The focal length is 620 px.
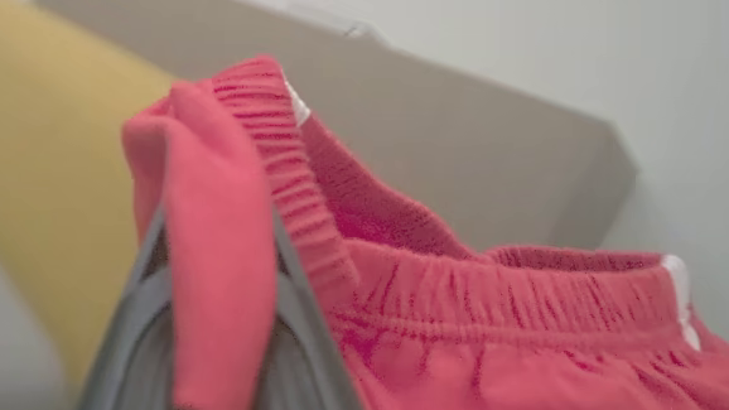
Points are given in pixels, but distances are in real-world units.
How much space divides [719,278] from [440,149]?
1.406ft

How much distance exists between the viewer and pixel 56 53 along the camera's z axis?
961mm

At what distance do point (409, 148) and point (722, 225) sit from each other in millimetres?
455

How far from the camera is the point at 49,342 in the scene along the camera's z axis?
0.680m

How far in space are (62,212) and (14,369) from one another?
27.5 cm

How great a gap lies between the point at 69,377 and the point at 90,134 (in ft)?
1.103

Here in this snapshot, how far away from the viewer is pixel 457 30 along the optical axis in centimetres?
127.2

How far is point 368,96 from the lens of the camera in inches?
39.99

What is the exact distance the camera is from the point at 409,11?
1329mm

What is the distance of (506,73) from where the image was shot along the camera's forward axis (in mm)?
1208

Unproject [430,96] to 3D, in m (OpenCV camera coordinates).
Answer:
(0.097, -0.165, 0.967)

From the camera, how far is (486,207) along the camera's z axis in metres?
0.897

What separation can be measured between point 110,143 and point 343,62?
0.432 meters

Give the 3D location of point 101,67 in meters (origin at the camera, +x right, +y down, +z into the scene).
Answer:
(-0.415, -0.218, 0.913)

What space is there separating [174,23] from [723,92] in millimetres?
992

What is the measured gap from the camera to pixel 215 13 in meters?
1.222

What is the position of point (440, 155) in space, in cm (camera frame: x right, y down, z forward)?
(10.6, -7.3, 93.9)

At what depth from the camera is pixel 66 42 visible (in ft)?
3.251
